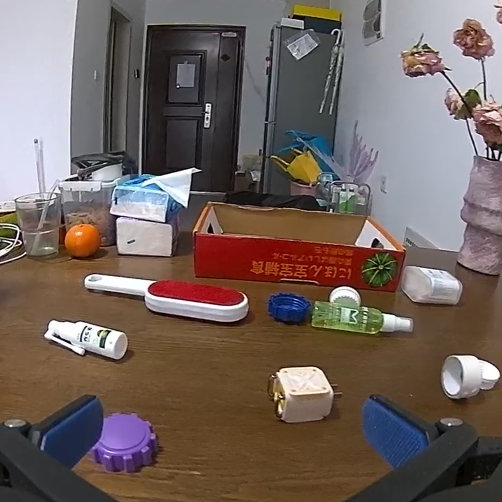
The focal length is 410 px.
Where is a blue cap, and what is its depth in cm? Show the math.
Location: (285, 307)
Opposite edges: (268, 305), (310, 311)
Span in pixels = √((310 − 268)² + (311 − 305)²) = 42 px
Actual span ≈ 5.3 cm
Depth = focal length × actual span / span in pixels = 410 × 5.3 / 42 = 51.7 cm
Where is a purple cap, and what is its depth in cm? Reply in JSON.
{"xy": [128, 443], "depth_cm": 28.4}
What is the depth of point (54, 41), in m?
2.266
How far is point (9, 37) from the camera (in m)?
2.205
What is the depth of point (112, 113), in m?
3.713
